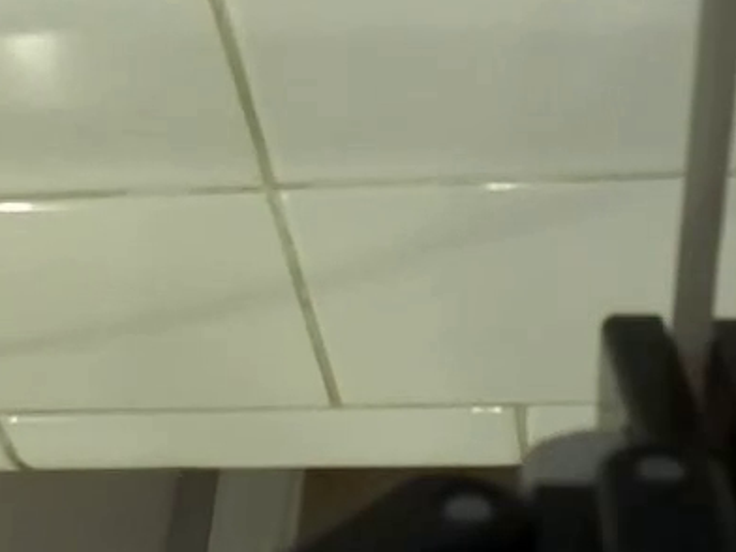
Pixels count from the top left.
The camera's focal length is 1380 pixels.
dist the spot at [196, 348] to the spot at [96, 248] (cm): 5
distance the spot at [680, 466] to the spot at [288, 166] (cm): 20
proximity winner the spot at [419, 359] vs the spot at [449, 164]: spot at [449, 164]
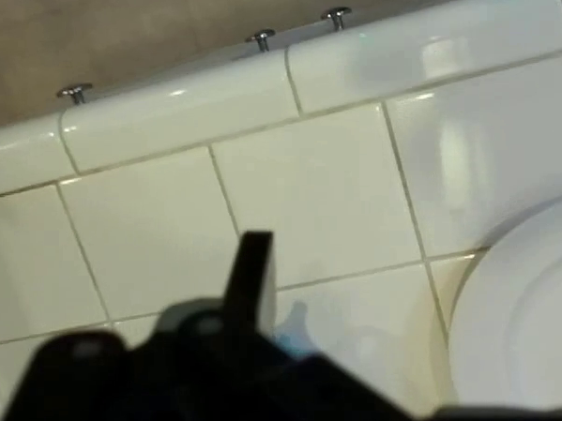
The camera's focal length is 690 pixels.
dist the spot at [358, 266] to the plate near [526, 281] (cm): 10
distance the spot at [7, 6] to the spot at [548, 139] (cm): 136
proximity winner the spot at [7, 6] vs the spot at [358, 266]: spot at [358, 266]
